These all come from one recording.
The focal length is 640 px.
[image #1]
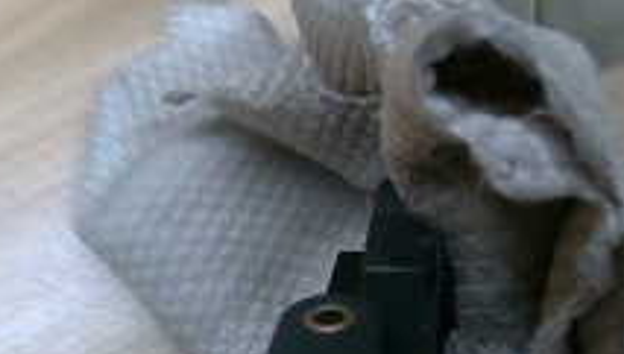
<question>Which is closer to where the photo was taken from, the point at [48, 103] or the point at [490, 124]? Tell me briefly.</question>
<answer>The point at [490, 124], it seems.</answer>
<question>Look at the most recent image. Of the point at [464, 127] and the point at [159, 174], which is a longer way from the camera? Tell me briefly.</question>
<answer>The point at [159, 174] is deeper.</answer>
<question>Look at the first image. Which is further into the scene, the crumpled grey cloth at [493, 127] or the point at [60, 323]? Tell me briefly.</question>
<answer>I'd go with the point at [60, 323].</answer>
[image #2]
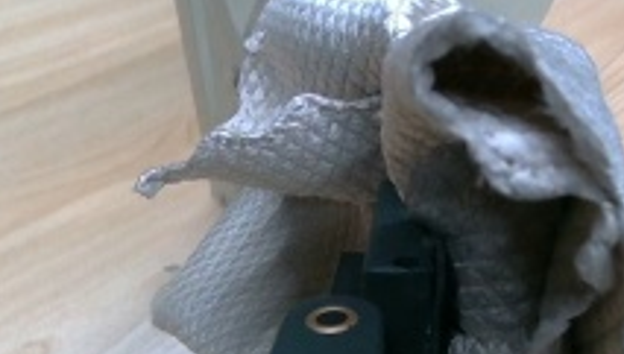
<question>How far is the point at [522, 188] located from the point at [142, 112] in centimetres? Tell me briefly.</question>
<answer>It comes to 25 cm.</answer>
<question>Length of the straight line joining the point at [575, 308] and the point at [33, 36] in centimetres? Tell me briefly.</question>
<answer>Close to 31 cm.</answer>
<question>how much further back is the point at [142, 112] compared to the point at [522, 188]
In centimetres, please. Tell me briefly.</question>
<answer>The gap is 23 cm.</answer>
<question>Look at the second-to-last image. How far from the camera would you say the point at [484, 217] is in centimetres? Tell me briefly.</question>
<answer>The point at [484, 217] sits about 8 cm away.</answer>
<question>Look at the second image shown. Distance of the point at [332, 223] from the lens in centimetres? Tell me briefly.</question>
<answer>It's 12 cm away.</answer>
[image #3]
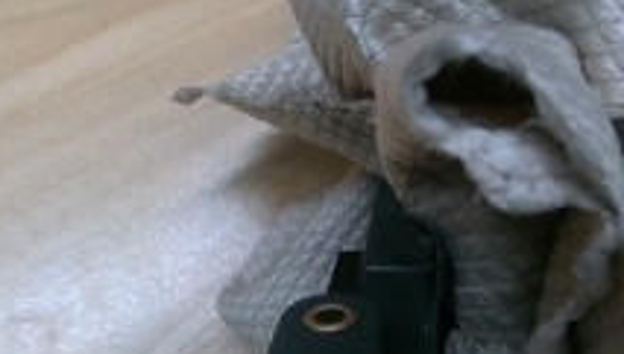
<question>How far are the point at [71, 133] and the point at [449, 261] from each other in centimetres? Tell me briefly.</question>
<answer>9 cm</answer>
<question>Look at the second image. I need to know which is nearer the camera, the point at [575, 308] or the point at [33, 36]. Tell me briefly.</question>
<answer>It's the point at [575, 308].</answer>
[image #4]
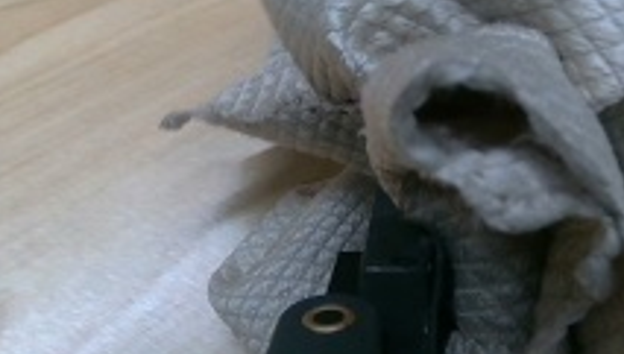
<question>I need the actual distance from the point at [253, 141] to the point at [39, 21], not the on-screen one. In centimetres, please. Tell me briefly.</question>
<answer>It comes to 6 cm.</answer>
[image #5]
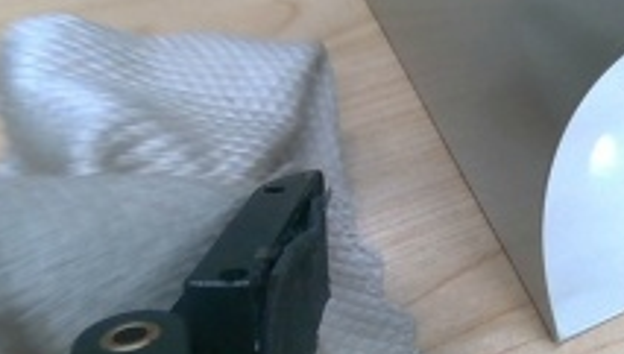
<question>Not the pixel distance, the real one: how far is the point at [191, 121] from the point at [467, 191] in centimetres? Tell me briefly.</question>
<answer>Looks like 7 cm.</answer>
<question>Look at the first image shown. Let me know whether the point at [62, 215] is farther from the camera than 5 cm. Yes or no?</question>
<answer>Yes.</answer>
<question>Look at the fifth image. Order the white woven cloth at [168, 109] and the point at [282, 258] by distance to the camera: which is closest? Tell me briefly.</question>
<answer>That would be the point at [282, 258].</answer>
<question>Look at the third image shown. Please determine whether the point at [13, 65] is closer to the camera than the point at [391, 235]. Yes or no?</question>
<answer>No.</answer>
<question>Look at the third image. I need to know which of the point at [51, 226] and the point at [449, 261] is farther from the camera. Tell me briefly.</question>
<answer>The point at [51, 226] is more distant.</answer>
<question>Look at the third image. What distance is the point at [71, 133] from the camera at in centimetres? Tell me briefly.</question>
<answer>Somewhere near 14 cm.</answer>
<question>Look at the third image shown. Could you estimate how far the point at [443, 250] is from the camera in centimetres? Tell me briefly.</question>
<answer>Its depth is about 8 cm.</answer>
